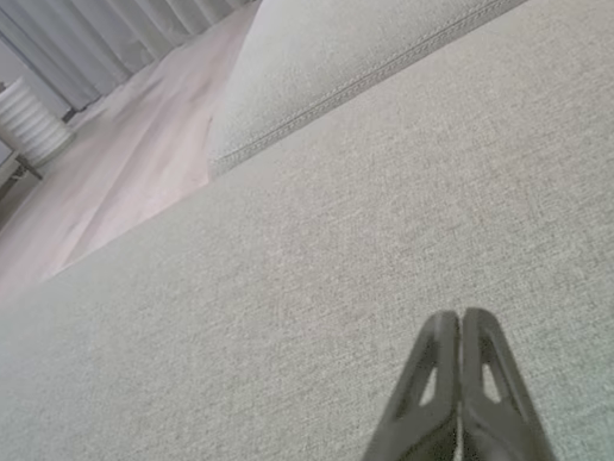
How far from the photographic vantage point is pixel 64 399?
29.3 cm

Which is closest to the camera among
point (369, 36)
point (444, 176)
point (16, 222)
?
point (444, 176)

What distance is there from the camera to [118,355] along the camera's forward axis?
29.2 centimetres

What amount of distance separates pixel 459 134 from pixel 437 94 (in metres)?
0.059

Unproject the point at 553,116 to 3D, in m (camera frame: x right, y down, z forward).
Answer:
(0.097, -0.046, 0.222)

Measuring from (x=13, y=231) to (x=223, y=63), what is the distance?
110.2 cm

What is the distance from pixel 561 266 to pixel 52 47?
13.940 ft

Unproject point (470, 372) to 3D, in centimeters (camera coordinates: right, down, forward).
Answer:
(2.3, 2.0, 8.1)

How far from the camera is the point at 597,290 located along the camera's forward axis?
0.151 meters

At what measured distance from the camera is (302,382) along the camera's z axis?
197 millimetres

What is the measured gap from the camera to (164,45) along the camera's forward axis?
3.928m

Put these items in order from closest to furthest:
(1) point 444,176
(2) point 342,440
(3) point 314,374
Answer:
(2) point 342,440, (3) point 314,374, (1) point 444,176

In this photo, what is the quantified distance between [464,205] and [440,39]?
1.196ft

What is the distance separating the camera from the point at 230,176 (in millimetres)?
411

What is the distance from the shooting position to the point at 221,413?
0.212m

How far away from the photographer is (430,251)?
0.206 metres

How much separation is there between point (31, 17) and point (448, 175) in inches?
164.03

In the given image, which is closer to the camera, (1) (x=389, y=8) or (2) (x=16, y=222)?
(1) (x=389, y=8)

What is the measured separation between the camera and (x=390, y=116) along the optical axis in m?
0.320

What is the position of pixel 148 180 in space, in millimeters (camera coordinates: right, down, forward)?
(-494, -155, 2098)

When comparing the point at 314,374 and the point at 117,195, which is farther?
the point at 117,195

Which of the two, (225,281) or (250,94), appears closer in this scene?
(225,281)

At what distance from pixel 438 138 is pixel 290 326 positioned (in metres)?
0.108
